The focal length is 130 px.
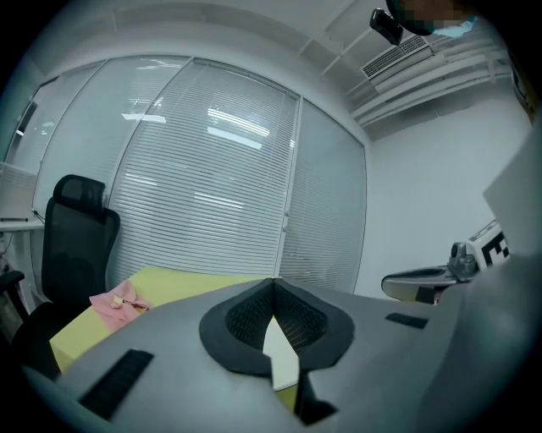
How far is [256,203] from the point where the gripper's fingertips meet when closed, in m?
0.67

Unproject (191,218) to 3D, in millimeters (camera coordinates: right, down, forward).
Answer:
(-416, 14, 600)

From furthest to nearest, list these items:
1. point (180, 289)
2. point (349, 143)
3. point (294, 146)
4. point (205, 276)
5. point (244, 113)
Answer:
point (349, 143), point (294, 146), point (244, 113), point (205, 276), point (180, 289)

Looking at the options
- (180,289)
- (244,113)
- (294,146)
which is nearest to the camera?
(180,289)

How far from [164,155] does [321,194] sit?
110.6 centimetres

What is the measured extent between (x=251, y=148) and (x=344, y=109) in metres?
1.57

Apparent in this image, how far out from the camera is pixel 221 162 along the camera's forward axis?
0.68 m

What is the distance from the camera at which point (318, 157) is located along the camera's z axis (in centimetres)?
101.3

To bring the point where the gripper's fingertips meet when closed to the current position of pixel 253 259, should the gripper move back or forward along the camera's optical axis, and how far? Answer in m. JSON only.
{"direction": "forward", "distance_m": 0.622}

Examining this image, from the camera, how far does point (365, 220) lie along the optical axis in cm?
129.2

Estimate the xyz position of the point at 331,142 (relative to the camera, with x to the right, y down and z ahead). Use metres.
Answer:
(0.596, -0.737, 1.105)

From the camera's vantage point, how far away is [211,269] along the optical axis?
625 millimetres

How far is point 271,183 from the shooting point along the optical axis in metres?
0.80

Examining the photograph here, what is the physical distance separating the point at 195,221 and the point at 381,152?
2240mm

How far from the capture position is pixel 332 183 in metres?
1.06

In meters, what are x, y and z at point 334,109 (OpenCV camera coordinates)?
(0.745, -1.280, 1.174)

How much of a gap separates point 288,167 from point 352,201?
816 millimetres

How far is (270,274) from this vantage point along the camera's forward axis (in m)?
0.77

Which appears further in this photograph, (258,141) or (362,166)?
(362,166)

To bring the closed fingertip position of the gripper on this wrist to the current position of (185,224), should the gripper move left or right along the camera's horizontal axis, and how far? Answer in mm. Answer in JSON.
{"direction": "left", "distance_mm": 456}

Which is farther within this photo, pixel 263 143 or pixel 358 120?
pixel 358 120

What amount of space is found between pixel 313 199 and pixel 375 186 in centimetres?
103.9

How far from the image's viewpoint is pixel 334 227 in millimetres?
1055

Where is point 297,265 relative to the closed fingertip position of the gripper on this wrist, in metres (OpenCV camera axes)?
(0.179, 0.305, 0.772)

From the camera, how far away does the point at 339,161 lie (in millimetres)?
1132

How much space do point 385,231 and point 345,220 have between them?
0.53 m
